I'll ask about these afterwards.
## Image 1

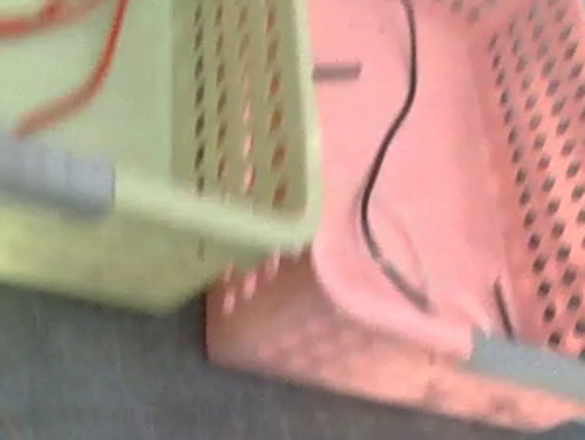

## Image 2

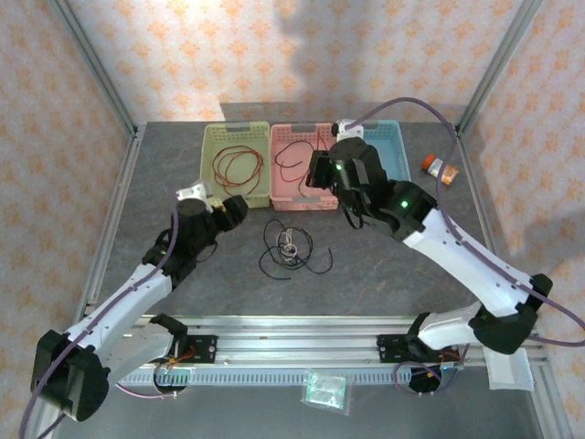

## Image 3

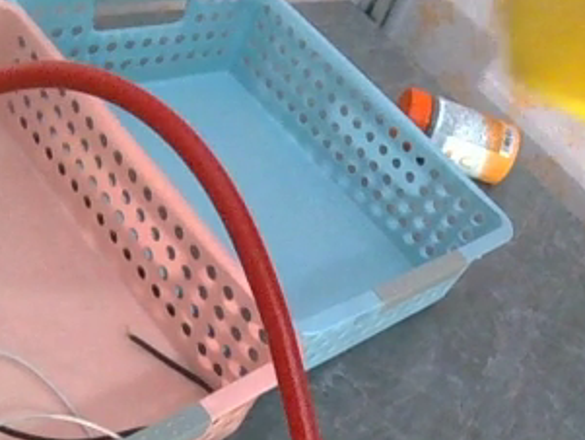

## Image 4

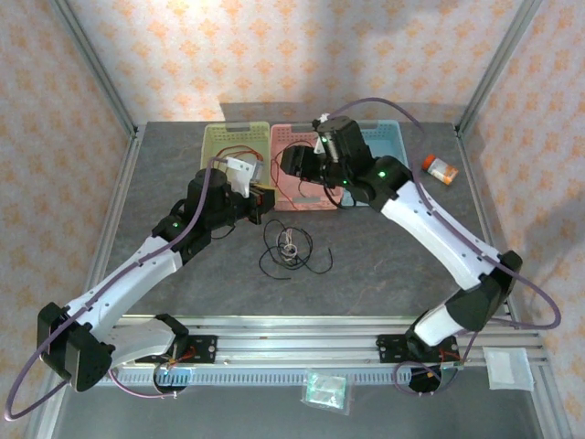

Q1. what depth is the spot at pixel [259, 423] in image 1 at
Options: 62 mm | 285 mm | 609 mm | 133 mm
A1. 285 mm

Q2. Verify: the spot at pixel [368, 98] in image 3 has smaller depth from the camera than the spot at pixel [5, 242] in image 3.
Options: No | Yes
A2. No

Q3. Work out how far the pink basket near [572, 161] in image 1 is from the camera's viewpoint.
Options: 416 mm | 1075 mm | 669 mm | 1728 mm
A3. 416 mm

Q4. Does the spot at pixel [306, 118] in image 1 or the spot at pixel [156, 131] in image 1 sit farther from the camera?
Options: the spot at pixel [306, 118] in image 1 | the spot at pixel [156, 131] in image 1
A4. the spot at pixel [156, 131] in image 1

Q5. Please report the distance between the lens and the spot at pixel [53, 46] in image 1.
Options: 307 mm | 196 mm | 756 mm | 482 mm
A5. 307 mm

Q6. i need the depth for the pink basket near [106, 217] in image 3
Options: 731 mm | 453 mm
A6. 453 mm

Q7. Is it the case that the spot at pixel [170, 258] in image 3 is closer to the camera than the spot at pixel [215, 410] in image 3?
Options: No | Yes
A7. No

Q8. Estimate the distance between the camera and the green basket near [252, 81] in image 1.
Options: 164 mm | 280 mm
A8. 280 mm

